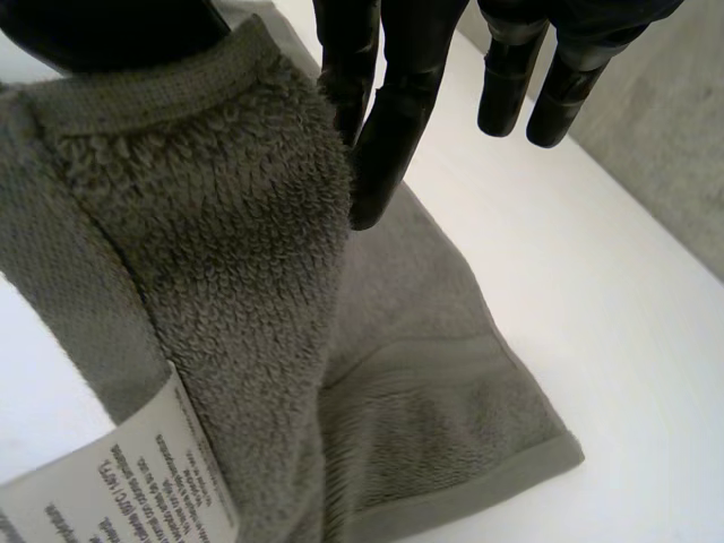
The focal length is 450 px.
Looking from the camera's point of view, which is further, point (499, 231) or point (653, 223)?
point (653, 223)

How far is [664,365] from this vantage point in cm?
43.1

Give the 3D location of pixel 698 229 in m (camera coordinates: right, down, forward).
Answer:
(0.449, -0.051, 0.582)

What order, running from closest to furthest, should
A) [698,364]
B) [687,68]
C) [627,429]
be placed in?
[627,429] < [698,364] < [687,68]

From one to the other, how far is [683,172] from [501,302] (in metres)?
0.373

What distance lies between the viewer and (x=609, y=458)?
35.3 cm

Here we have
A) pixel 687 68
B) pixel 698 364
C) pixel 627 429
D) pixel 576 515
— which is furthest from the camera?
pixel 687 68

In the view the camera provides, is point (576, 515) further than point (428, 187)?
No

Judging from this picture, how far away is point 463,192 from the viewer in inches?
19.52

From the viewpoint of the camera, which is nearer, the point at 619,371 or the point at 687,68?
the point at 619,371

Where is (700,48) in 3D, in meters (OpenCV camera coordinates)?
(0.436, -0.280, 0.563)

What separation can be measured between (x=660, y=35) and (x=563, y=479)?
602 millimetres

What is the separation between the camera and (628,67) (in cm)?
63.8

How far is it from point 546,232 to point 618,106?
0.303m

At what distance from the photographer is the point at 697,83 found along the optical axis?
0.570m

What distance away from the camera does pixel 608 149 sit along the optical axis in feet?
2.216

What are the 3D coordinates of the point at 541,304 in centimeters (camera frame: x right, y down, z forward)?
(18.2, 3.7, 44.3)

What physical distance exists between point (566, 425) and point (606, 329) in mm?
131

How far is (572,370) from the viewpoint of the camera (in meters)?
0.402

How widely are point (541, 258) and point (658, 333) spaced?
141mm

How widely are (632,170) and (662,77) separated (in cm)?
12.6

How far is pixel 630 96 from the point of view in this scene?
640 millimetres

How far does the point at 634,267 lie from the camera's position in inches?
20.52
